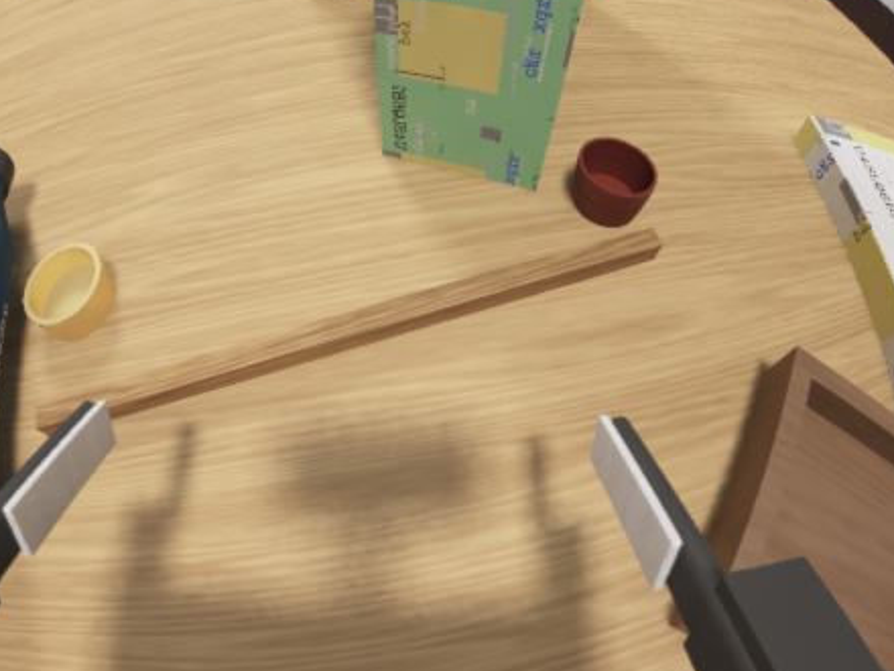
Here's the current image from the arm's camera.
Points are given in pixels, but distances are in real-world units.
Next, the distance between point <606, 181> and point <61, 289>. 0.23 m
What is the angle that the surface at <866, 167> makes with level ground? 0°
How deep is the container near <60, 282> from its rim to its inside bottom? 0.01 m
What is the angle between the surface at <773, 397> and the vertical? 0°
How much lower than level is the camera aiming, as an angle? 63°
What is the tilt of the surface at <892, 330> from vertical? 0°
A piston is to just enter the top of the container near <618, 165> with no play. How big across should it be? 0.03 m
